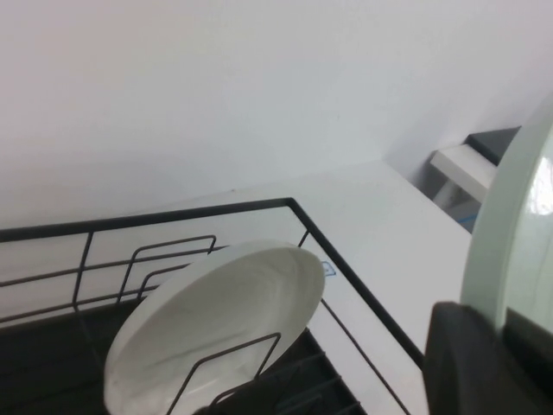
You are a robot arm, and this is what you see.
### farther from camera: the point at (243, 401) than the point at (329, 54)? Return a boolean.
false

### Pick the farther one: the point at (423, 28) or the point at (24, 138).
The point at (423, 28), it's more distant.

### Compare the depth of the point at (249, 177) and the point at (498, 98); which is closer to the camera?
The point at (249, 177) is nearer.

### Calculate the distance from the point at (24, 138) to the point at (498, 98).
Estimated: 87.2 cm.

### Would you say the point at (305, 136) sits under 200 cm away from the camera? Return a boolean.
true

